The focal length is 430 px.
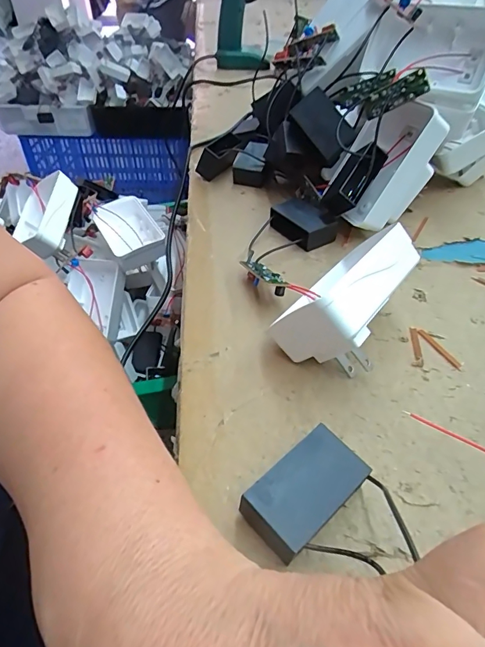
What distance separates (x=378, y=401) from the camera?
22.2 centimetres

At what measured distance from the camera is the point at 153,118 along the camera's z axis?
1458mm

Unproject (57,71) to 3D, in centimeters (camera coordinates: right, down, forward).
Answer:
(-62.8, -85.6, 146.0)

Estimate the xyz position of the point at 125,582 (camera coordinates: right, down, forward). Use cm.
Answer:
(-2.9, 6.4, 10.6)

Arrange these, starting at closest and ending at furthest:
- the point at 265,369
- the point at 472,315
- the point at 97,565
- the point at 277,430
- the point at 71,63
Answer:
the point at 97,565 → the point at 277,430 → the point at 265,369 → the point at 472,315 → the point at 71,63

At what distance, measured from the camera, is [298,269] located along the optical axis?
1.002 ft

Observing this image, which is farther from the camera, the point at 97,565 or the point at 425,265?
the point at 425,265

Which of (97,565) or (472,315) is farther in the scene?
(472,315)

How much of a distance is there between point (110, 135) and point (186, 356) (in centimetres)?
151.1

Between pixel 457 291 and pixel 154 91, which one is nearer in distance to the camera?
pixel 457 291

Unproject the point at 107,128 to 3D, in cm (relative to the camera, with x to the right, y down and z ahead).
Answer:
(-46.9, -67.7, 148.9)

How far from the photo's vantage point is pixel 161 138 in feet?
4.810

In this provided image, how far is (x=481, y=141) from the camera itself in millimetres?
350

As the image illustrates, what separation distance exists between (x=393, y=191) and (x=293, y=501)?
0.254 metres

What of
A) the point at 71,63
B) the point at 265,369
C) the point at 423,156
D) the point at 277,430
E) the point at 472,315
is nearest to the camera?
the point at 277,430

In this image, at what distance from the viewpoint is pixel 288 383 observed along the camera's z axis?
231mm

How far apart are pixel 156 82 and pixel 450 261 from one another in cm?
143.8

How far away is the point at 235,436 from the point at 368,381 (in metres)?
0.079

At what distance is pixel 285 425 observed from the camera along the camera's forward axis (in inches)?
8.30

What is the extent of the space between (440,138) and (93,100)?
1.488 m

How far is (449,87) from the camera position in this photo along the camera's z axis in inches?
12.10

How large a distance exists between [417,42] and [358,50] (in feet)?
0.211

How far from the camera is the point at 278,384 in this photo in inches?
9.06
